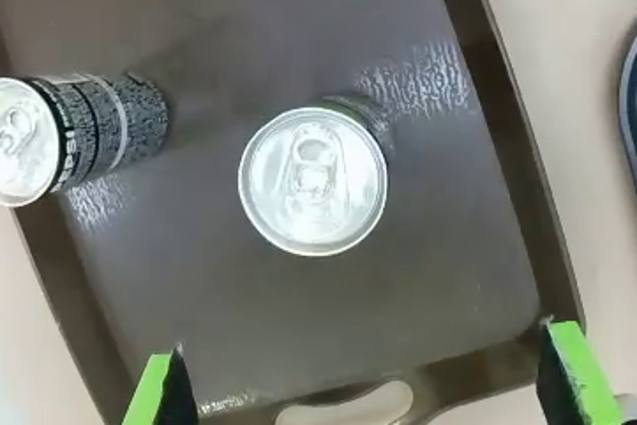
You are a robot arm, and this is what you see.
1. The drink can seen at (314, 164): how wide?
roughly 5.1 centimetres
